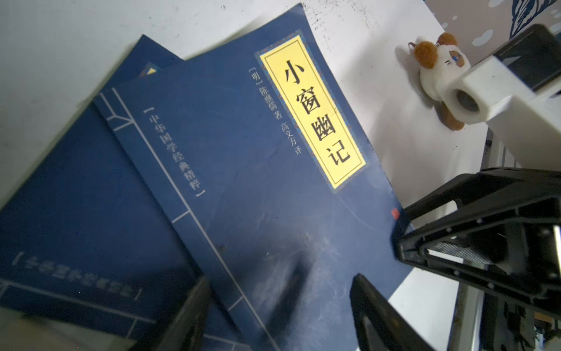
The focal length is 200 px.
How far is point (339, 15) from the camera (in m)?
0.213
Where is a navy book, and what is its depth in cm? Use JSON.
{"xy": [238, 132], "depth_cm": 11.5}
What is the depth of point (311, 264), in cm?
11.9
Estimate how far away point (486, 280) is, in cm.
11.6
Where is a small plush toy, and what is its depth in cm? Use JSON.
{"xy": [443, 61], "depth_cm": 22.0}
